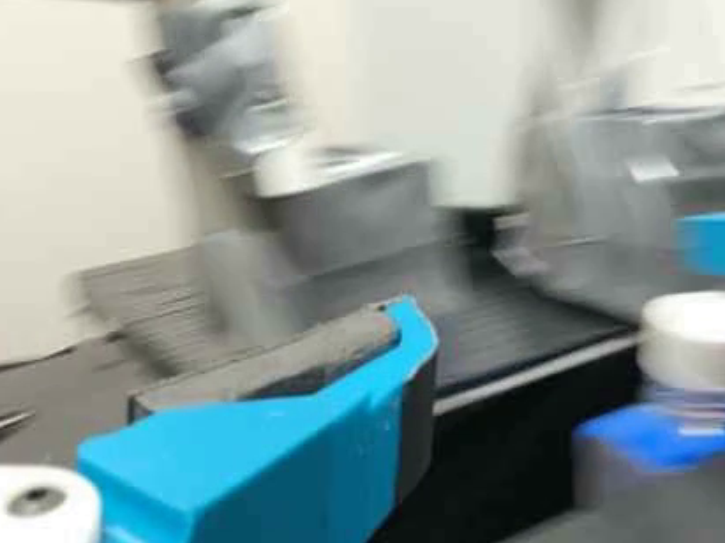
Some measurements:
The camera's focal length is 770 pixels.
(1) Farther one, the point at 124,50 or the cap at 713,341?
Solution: That would be the point at 124,50.
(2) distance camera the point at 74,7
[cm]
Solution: I'd estimate 83.8 cm.
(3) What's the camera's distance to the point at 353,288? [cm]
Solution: It's about 34.8 cm away.
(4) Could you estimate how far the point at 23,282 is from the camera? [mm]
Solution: Maybe 866 mm.
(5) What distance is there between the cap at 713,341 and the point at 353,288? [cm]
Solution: approx 14.6 cm
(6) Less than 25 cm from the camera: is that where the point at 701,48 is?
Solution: No.
